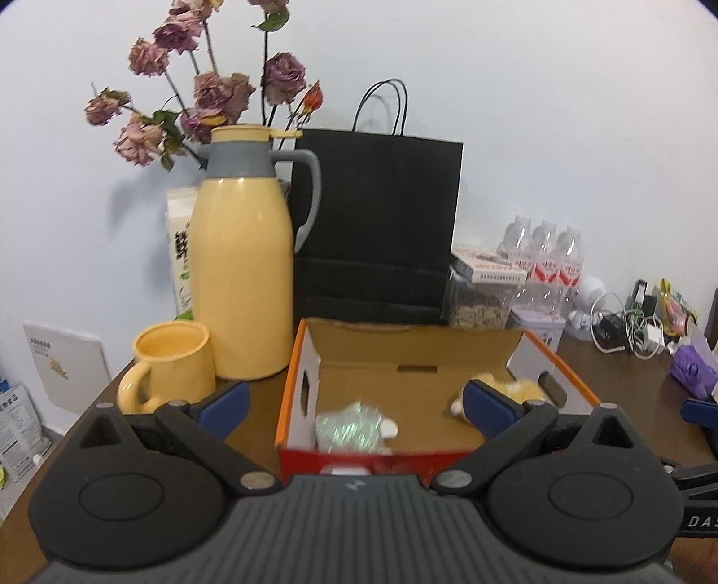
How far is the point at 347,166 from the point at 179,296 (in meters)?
0.322

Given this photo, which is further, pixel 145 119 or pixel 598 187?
pixel 598 187

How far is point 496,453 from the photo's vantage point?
0.070 meters

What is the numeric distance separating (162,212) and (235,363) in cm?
41.4

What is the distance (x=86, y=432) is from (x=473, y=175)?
0.642 m

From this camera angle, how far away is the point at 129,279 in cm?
64.9

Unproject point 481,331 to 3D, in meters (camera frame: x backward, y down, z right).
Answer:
(-0.455, 0.045, 0.177)

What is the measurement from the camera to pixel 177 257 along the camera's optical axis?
441 millimetres

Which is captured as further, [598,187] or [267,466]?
[598,187]

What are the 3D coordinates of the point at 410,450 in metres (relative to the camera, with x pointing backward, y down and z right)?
(-0.326, 0.158, 0.056)

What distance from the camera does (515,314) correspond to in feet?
1.793

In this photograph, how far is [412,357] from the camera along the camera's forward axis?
0.465 metres

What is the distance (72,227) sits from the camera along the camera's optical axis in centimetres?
60.0

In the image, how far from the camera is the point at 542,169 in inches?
21.91

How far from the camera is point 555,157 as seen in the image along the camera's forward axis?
21.49 inches

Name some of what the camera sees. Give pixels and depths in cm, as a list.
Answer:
- open cardboard box [418,346]: 45.9 cm
- yellow thermos jug [245,270]: 36.9 cm
- black paper bag [382,225]: 49.8 cm

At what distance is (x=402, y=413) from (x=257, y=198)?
0.303 meters

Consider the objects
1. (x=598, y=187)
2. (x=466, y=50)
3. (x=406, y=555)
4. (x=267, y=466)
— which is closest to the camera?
(x=406, y=555)
